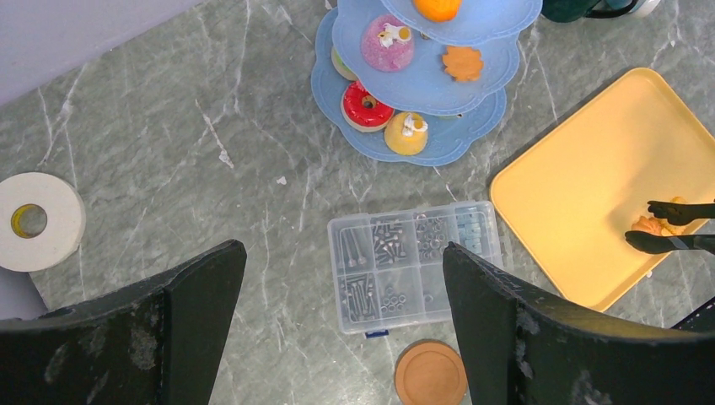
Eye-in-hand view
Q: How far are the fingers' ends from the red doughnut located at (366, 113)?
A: 33.1 cm
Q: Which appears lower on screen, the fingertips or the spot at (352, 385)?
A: the spot at (352, 385)
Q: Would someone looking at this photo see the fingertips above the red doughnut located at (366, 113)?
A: no
